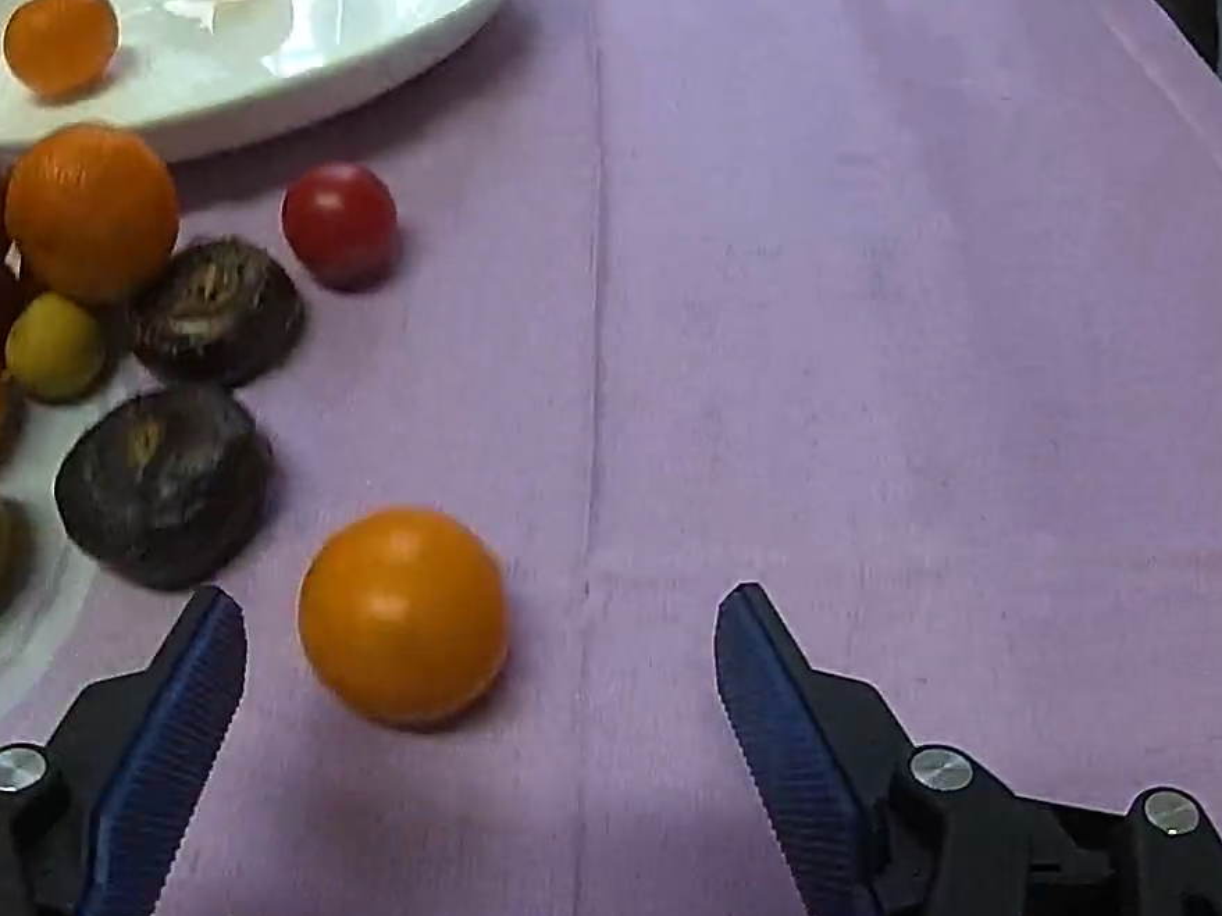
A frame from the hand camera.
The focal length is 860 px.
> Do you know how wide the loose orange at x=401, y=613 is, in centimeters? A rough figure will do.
3 centimeters
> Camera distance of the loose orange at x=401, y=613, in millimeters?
125 millimeters
